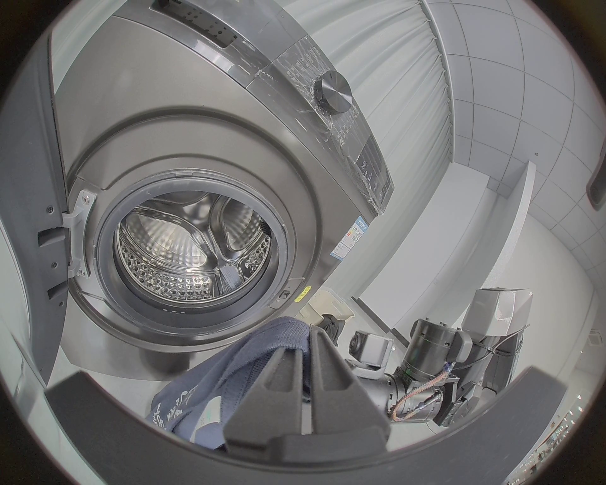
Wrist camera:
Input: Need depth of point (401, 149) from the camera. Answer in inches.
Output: approx. 44.3 in
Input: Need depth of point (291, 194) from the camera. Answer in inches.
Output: approx. 9.6 in
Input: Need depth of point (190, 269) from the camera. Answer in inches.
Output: approx. 19.1 in
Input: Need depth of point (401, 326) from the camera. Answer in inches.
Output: approx. 79.7 in
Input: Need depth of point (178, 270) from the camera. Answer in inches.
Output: approx. 17.5 in
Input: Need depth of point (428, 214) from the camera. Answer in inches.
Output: approx. 81.3 in
